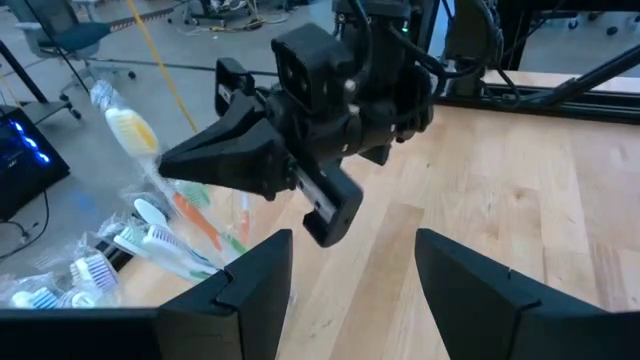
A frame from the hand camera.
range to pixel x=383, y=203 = 45 centimetres
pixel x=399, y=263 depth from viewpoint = 38 centimetres
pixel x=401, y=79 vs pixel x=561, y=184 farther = pixel x=561, y=184
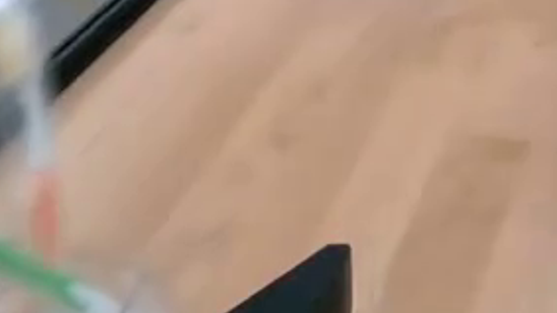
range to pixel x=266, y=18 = 51 centimetres
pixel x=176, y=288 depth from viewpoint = 35 centimetres
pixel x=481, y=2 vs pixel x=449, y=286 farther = pixel x=481, y=2
